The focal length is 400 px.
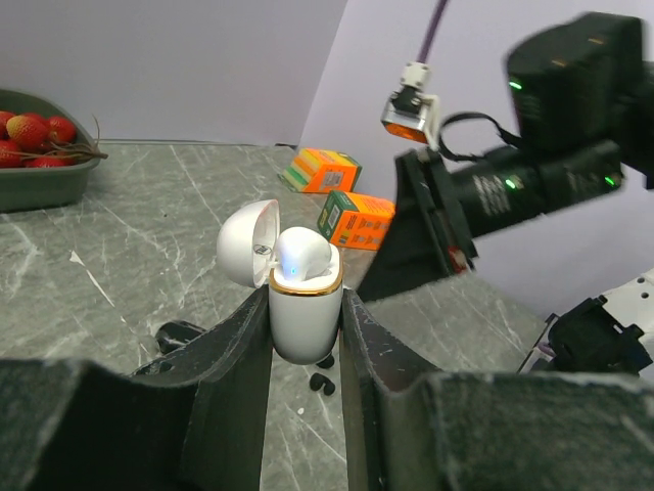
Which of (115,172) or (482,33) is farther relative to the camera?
(482,33)

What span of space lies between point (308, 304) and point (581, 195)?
0.237 m

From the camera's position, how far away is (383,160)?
903mm

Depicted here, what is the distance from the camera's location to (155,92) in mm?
734

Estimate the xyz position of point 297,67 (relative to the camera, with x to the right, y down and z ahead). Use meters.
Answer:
(-0.064, -0.414, 0.911)

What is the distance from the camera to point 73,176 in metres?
0.475

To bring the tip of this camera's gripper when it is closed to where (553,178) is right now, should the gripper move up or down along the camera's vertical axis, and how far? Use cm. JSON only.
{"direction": "up", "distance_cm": 6.4}

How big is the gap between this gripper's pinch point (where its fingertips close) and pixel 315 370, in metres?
0.298

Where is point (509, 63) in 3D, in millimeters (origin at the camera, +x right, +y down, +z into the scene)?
(111, -111, 239)

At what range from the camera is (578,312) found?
0.441m

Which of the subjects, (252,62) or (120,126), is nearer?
(120,126)

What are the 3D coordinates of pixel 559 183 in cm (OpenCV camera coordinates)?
(15.6, -4.3, 26.5)

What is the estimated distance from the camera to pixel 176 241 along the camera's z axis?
0.526 metres

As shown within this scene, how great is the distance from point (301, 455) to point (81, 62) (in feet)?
2.177

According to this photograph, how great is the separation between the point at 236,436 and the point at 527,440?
6.5 centimetres

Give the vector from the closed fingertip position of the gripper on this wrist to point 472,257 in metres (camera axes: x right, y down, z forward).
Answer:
(0.108, -0.011, 0.129)

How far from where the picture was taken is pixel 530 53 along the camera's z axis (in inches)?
9.27

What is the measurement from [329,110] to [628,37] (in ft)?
2.649

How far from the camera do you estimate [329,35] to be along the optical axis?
915mm

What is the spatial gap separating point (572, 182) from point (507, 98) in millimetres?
532

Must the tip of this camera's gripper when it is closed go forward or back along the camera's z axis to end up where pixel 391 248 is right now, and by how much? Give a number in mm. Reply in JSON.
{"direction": "forward", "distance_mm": 163}

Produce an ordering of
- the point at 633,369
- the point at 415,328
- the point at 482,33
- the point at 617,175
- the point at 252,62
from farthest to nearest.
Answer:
the point at 252,62 > the point at 482,33 > the point at 415,328 > the point at 633,369 > the point at 617,175

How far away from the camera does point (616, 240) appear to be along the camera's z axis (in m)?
0.647

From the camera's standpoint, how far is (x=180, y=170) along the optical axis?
2.293ft

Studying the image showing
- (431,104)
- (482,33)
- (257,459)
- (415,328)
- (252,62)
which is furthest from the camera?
(252,62)

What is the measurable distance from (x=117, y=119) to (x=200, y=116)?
16.6 cm

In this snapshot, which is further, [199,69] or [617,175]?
[199,69]
